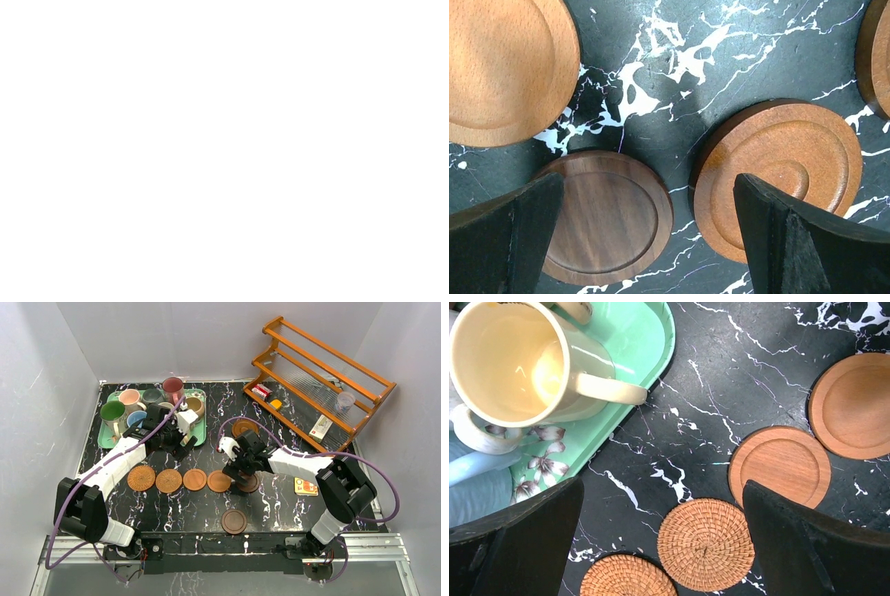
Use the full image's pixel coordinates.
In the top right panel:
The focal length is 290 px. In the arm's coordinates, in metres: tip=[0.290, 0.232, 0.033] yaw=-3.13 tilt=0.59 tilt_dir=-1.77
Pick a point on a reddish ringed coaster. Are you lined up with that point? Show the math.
Reddish ringed coaster: pixel (778, 179)
Going straight down, the gripper lands at: (646, 170)
Offset right in the image ≈ 0.082 m
Offset up in the image ≈ -0.012 m
Image right, in the arm's axes = (cos(yaw), sin(yaw)) = (cos(-3.13), sin(-3.13)) = (-1.000, -0.012)
Image up, in the arm's axes = (-sin(yaw), cos(yaw)) = (0.012, -1.000)
Move = offset right × image right + offset up × image up = 0.082 × (-1.000, -0.012) + (-0.012) × (0.012, -1.000) = (-0.082, 0.011) m
Target = tip + move = (0.290, 0.232) + (-0.082, 0.011) = (0.208, 0.243) m
Distance to move = √((-0.082)² + 0.011²) = 0.083 m
Lined up (within 0.02 m)? 0.083 ≥ 0.02, so no
